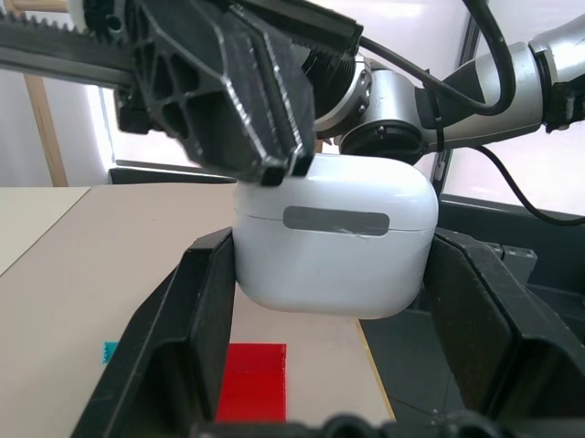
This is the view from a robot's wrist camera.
distance from camera to the case at (x=335, y=243)?
Roughly 3.4 inches from the viewpoint.
Please tell me the depth of the spot at pixel (x=307, y=280) as seen from the camera.
The camera is 3.5 inches from the spot at pixel (x=307, y=280).
Which has the larger depth value, the spot at pixel (x=442, y=233) or the spot at pixel (x=331, y=109)?
The spot at pixel (x=331, y=109) is more distant.
How long would a straight line from the spot at pixel (x=307, y=280) to the case at (x=335, y=243) be?
They're about 0.5 inches apart.
